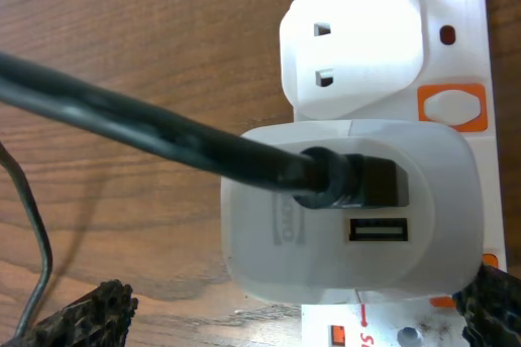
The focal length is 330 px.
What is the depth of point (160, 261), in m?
0.169
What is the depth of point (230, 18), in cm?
16.1
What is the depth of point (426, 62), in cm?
10.5
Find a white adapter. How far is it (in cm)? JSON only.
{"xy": [310, 256], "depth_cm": 8.2}
